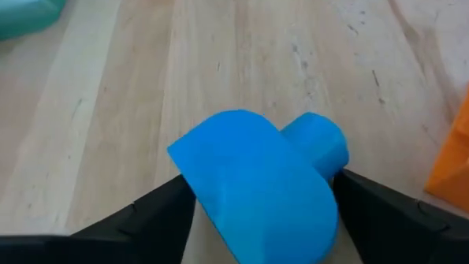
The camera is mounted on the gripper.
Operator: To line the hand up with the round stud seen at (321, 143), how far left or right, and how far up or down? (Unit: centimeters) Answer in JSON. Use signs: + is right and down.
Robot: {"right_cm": 1.8, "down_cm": -2.1}
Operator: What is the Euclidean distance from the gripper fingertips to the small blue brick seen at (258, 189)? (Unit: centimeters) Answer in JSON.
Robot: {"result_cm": 3.5}
